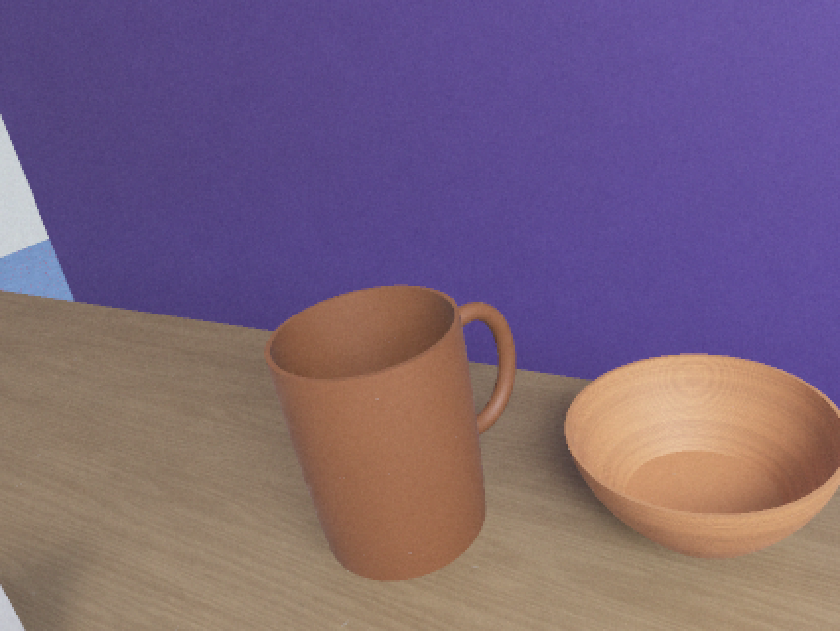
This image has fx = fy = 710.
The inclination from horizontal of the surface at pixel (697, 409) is 58°.
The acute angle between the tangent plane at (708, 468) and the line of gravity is 90°.
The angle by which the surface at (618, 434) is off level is 57°.
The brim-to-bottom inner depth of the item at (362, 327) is 104 mm.
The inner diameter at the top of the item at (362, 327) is 85 mm.
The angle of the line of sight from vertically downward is 64°.
